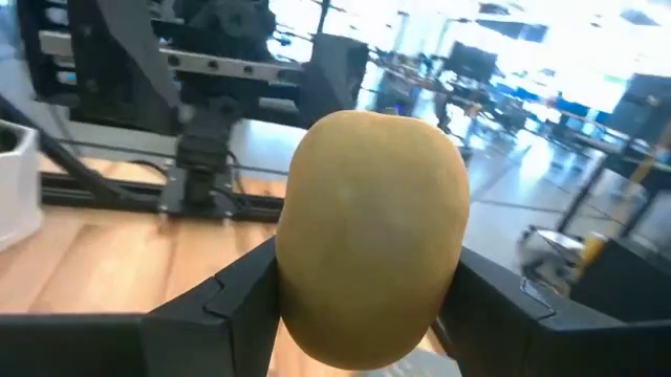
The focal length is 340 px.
Check whether the distance from the camera to point (646, 120) exceeds 300 cm.
No.
Check whether the distance from the camera to point (146, 88) exceeds 32 cm.
No.
Check whether the distance from the camera to point (188, 214) exceeds 85 cm.
No.
